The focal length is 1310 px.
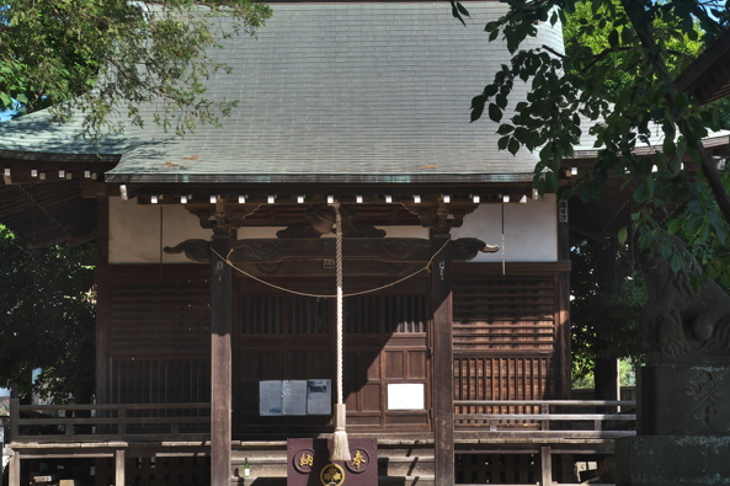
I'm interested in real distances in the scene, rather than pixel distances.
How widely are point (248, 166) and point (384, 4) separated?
19.3 feet

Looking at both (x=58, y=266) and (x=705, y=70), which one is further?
(x=58, y=266)

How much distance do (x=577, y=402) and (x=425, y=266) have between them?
2594 mm

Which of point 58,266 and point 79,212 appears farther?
point 58,266

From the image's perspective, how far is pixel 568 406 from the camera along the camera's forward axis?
17734mm

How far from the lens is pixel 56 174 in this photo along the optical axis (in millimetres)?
16276

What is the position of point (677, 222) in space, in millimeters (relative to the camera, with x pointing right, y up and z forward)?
(1612, 108, 6775)

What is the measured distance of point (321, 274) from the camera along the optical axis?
1748 cm

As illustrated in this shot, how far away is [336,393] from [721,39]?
11.4m

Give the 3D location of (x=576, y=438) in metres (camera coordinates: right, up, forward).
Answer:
(2.66, -2.46, 16.53)

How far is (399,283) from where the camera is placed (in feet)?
57.1

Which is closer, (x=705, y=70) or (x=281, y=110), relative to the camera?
(x=705, y=70)

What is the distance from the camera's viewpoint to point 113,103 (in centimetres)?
1788

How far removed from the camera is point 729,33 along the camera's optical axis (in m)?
5.31

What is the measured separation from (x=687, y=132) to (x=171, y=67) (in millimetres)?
9933

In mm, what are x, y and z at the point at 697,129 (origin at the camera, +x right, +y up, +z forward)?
(1679, 572, 6630)

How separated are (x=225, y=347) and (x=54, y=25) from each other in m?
4.31

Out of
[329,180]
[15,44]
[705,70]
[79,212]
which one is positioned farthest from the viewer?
[79,212]

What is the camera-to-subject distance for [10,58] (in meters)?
14.4

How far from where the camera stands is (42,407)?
1630 centimetres

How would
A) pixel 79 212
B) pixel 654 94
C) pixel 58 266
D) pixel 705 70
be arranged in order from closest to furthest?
pixel 705 70, pixel 654 94, pixel 79 212, pixel 58 266

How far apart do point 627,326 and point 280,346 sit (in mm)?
7193

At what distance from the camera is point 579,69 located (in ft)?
24.4
